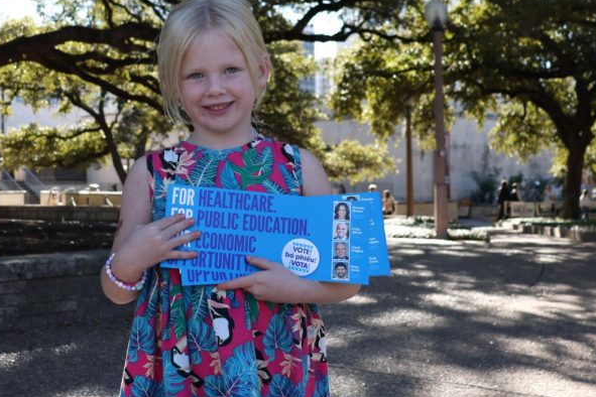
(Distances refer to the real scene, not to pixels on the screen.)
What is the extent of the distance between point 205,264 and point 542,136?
3800 cm

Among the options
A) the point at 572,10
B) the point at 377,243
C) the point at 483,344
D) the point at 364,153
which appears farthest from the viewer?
the point at 364,153

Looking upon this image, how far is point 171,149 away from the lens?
268 cm

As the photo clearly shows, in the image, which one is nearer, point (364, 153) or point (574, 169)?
point (574, 169)

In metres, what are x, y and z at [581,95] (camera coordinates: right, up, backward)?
(7.61, 2.80, -29.38)

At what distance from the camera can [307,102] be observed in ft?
104

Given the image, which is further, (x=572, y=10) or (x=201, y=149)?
(x=572, y=10)

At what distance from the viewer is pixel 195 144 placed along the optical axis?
273cm

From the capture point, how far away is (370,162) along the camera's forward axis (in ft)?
168

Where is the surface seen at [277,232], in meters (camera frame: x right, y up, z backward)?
(-0.05, -0.08, -2.56)

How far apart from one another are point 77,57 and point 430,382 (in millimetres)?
13923

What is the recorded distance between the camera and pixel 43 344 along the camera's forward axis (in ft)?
24.7

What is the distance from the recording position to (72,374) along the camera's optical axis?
6.58m

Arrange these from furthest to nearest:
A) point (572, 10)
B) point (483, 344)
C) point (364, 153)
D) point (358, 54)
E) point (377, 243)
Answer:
point (364, 153)
point (358, 54)
point (572, 10)
point (483, 344)
point (377, 243)

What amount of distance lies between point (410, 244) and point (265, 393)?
1521cm

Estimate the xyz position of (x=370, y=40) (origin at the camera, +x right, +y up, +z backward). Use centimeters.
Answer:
(164, 356, -2429)

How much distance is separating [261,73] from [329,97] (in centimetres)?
2723

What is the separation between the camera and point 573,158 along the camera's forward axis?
101 ft

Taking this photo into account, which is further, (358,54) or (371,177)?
(371,177)

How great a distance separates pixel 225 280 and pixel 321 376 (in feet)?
1.25

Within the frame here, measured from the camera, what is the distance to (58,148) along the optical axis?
3530cm

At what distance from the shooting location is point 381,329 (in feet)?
27.1

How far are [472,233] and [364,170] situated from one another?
102 ft
